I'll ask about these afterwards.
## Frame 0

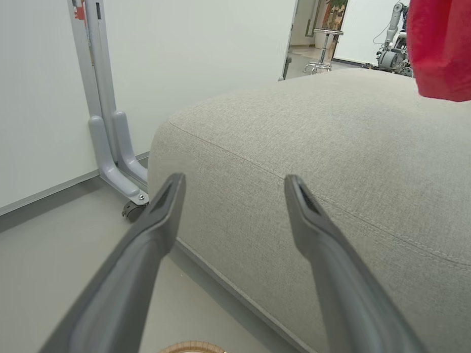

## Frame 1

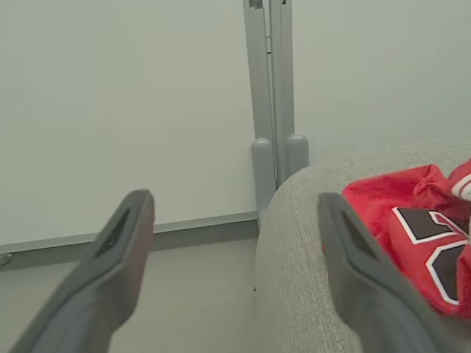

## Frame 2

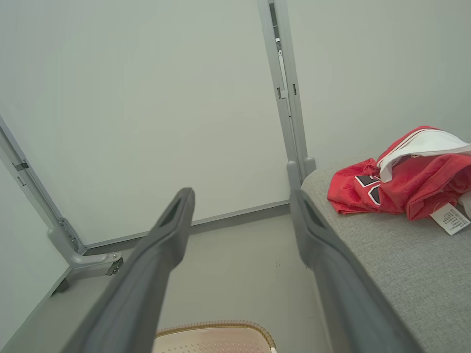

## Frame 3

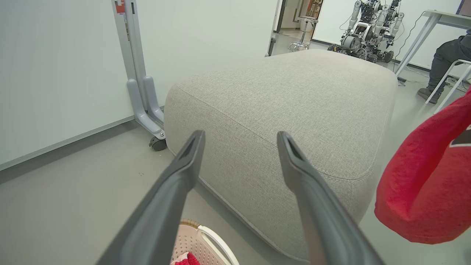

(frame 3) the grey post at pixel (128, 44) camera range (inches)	25.2
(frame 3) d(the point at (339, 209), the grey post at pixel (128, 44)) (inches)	31.0
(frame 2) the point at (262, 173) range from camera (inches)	35.8
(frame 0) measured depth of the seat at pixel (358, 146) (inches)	13.7
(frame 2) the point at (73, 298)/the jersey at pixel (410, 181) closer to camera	jersey at pixel (410, 181)
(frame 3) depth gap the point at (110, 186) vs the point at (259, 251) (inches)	4.0
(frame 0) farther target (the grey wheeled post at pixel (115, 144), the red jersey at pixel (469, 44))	grey wheeled post
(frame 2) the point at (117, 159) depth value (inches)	34.8
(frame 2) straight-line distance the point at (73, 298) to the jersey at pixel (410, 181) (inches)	43.5
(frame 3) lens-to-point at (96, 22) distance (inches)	21.2
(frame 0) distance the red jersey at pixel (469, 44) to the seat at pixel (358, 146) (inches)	6.1
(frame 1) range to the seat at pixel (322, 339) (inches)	10.6
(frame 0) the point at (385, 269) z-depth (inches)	10.0
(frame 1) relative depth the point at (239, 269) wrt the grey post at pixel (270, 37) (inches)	4.5
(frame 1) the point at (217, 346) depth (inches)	25.6
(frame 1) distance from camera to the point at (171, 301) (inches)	29.5
